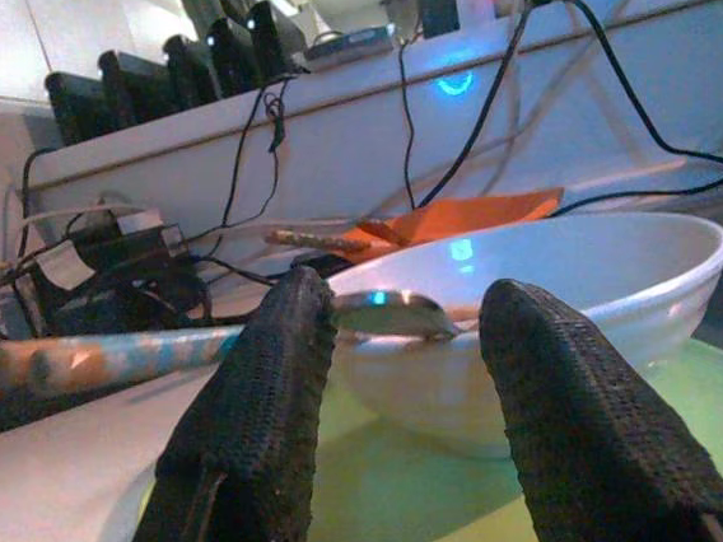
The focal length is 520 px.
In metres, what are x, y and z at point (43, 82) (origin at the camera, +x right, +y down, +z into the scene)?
(-0.484, -0.288, 0.773)

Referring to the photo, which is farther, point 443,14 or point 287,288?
point 443,14

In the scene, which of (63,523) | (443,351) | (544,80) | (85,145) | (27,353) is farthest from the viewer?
(85,145)

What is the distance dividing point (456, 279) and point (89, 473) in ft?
0.704

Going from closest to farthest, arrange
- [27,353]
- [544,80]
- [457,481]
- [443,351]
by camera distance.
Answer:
1. [27,353]
2. [443,351]
3. [457,481]
4. [544,80]

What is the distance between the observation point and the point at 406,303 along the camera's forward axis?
0.119m

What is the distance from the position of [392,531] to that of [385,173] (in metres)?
0.474

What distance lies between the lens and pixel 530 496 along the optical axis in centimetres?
7.6

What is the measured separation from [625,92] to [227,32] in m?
0.482

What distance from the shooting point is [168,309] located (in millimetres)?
497

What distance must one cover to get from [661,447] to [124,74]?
0.763 metres

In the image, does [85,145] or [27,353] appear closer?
[27,353]

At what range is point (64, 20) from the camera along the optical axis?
2.775 ft

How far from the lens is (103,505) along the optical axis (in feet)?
0.762

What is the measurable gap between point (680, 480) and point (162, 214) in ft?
2.256

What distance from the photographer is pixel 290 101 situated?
0.590m

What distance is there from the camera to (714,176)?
541 millimetres

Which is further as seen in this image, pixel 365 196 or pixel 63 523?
pixel 365 196

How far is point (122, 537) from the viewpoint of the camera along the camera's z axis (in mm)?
206

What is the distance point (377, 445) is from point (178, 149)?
53.5cm

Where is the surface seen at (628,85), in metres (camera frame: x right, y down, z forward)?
(0.257, -0.178, 0.483)

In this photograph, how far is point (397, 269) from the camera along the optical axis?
26.6 centimetres

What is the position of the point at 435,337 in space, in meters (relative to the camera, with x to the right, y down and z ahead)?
(0.019, 0.017, 0.133)
